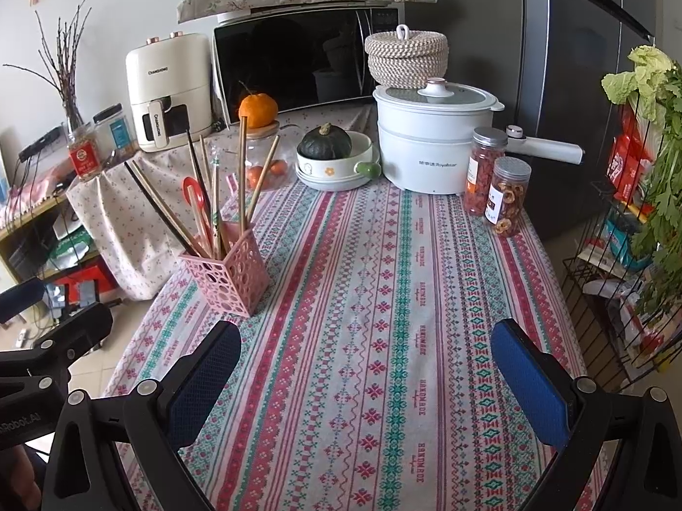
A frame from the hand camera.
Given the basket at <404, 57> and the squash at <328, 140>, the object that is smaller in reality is the squash.
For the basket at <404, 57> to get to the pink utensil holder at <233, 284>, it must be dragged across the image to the left.
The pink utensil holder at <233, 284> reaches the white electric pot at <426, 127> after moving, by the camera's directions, 9.7 inches to the right, 9.0 inches up and 5.4 inches forward.
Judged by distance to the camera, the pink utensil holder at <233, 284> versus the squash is closer.
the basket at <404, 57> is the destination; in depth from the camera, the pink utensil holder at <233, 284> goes farther
